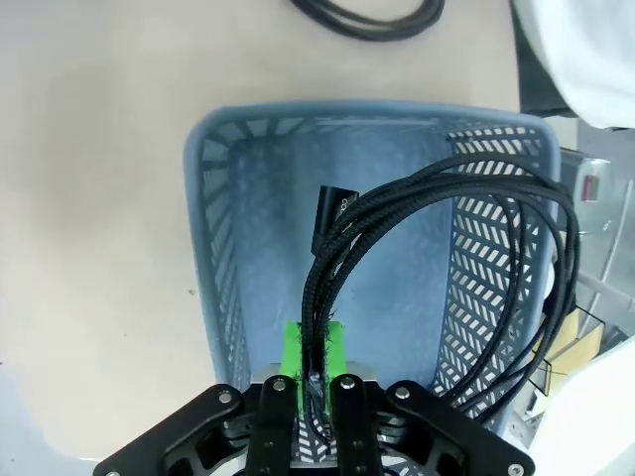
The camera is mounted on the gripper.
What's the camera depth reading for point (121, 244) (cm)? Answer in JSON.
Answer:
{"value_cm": 27.8}
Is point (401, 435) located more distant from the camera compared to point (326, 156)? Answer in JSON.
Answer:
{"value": false}
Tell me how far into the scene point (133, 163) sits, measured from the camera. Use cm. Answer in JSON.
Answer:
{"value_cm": 26.2}
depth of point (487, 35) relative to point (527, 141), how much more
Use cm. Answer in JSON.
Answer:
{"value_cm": 7.6}
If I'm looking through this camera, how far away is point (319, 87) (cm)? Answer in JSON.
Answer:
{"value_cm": 27.4}
